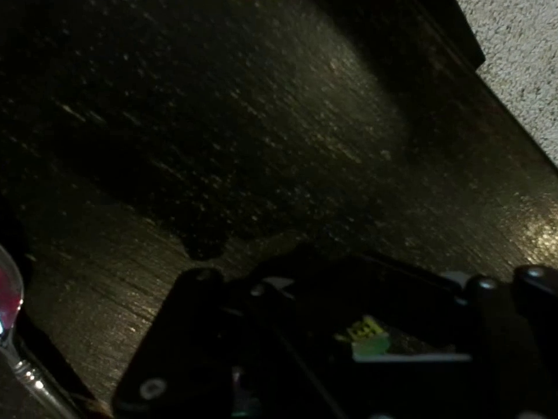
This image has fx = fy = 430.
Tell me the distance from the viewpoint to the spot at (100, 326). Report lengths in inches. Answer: about 6.5 in
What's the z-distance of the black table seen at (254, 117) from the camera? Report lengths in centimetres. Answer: about 16.0 cm
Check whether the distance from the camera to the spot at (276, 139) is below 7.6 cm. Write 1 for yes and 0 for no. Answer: 0
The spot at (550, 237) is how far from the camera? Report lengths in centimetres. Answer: about 20.7 cm
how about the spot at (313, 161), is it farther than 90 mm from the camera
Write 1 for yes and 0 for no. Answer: 1
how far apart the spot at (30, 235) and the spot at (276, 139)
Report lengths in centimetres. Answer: about 9.5 cm
